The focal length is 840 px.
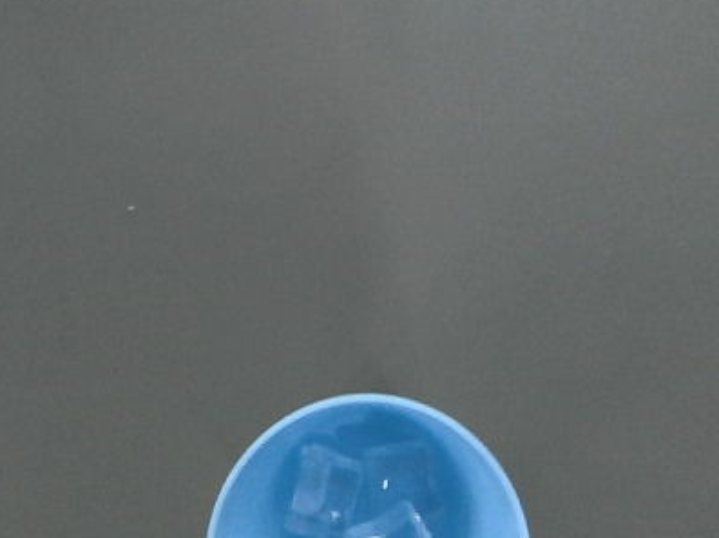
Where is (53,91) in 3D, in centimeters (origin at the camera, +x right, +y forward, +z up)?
(-11.1, 29.6, 6.4)

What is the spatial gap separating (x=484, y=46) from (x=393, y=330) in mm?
106

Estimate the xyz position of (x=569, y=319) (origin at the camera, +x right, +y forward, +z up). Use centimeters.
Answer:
(7.0, 28.8, -1.7)

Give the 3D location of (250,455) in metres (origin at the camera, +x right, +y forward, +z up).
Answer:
(-0.026, 0.201, -0.044)

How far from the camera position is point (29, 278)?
29.1 cm

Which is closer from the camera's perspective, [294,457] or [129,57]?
[294,457]

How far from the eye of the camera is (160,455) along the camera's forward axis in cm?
28.6

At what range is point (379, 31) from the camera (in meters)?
0.296

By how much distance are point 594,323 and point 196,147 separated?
15.0 cm

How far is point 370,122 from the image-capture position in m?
0.294

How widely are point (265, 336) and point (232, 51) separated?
103 millimetres

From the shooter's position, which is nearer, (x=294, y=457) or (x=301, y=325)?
(x=294, y=457)

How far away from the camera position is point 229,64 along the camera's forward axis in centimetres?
29.6

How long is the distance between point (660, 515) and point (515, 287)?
3.37 inches

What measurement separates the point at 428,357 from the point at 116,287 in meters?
0.111

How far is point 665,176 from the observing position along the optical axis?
0.292 metres

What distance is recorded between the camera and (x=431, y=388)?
0.942 ft

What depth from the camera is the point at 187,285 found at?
0.290 meters

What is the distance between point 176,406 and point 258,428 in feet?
0.095

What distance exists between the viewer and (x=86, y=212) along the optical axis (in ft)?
0.960
